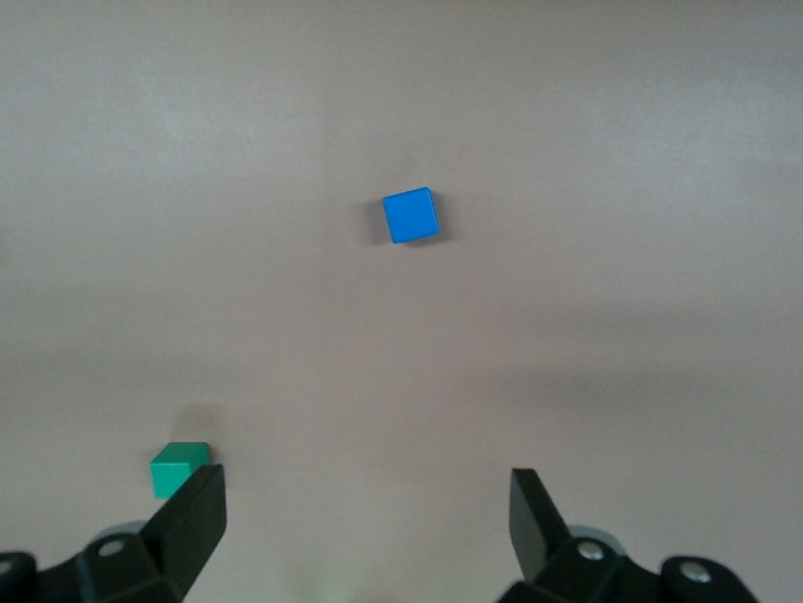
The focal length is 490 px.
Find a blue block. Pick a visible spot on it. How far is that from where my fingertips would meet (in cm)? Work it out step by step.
Where the fingertips would meet: pixel (372, 480), depth ~ 16.4 cm
Blue block: pixel (410, 214), depth ~ 50.5 cm
Ahead = object depth - fingertip depth = 50.5 - 16.4 = 34.1 cm
Right of the fingertips ~ 1.7 cm
Down from the fingertips ~ -15.2 cm
Total distance = sqrt(ahead**2 + right**2 + down**2) = sqrt(34.1**2 + 1.7**2 + (-15.2)**2) = 37.4 cm
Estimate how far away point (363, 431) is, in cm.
61.3
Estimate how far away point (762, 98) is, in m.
0.525
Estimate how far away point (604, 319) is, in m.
0.580
